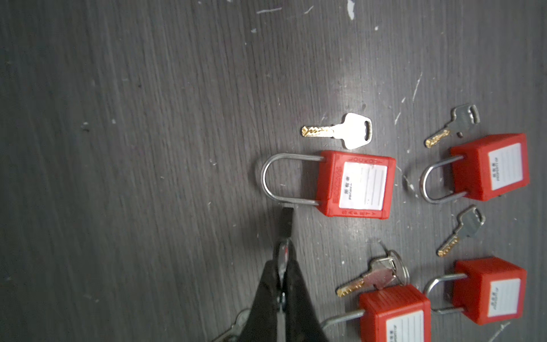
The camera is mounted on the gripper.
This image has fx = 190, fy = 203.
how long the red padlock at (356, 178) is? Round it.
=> 9 centimetres.
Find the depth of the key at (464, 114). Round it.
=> 15 centimetres.
